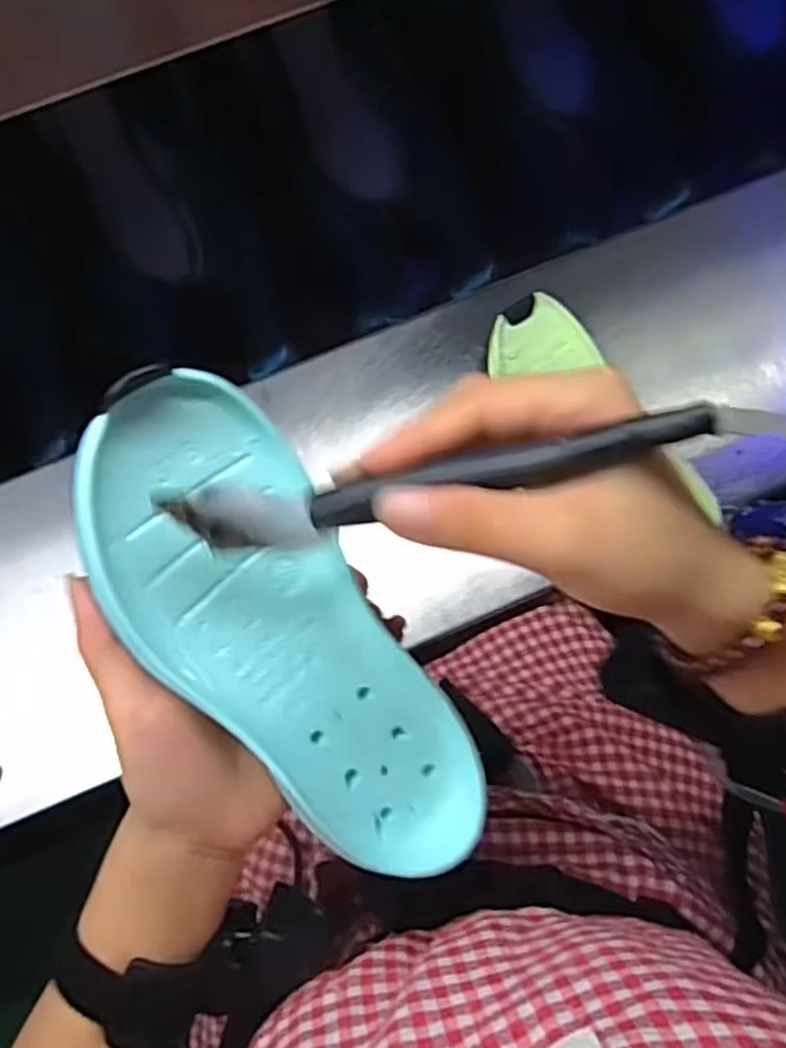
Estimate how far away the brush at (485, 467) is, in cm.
23.9
